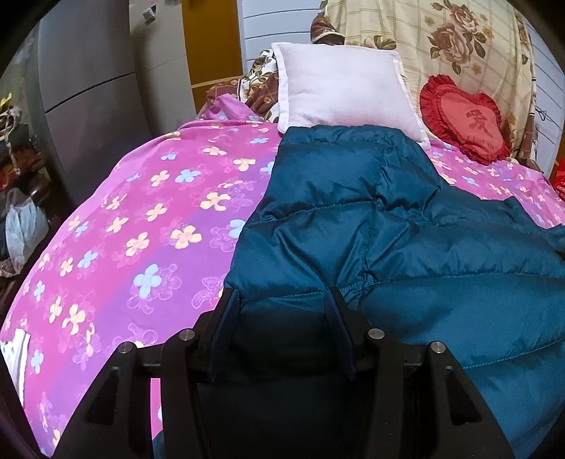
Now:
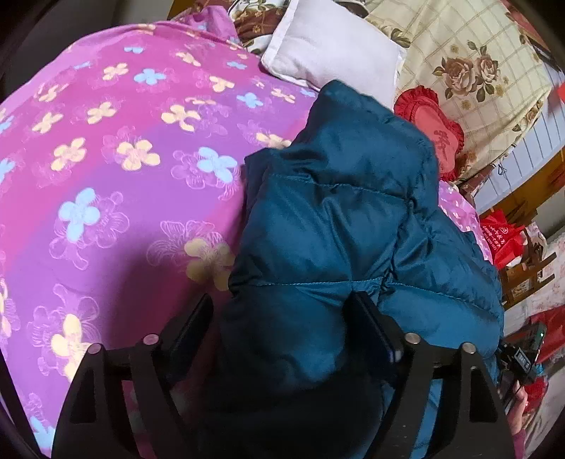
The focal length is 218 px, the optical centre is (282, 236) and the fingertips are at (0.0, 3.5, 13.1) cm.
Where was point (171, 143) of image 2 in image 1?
[209, 223]
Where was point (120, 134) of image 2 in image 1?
[172, 225]
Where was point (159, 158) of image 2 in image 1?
[200, 235]
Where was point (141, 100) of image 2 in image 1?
[184, 196]
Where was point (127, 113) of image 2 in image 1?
[175, 207]
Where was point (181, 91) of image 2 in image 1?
[214, 180]
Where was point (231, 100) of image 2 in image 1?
[255, 174]
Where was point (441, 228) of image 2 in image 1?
[445, 210]
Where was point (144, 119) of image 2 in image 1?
[188, 210]
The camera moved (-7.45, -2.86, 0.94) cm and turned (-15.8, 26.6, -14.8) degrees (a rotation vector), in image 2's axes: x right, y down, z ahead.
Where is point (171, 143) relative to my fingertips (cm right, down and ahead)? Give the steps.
Match in image 1: (209, 223)
Lens distortion: too large to triangulate
Depth by eye ≈ 16.2 cm
Right of the camera ≈ -9.9 cm
Down from the camera ≈ -8.3 cm
Offset = (right, down, depth) - fingertips = (-9.9, -8.3, 16.2) - (0.0, 3.5, 13.1) = (-9.9, -11.8, 3.1) cm
Would closing now pinch that exact spot? no
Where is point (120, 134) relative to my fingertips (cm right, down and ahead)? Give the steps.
Match in image 1: (172, 225)
Lens distortion: too large to triangulate
Depth by eye ≈ 13.9 cm
Right of the camera ≈ -14.7 cm
Down from the camera ≈ -9.2 cm
Offset = (right, down, depth) - fingertips = (-14.7, -9.2, 13.9) - (0.0, 3.5, 13.1) = (-14.7, -12.7, 0.8) cm
Would closing now pinch that exact spot? no
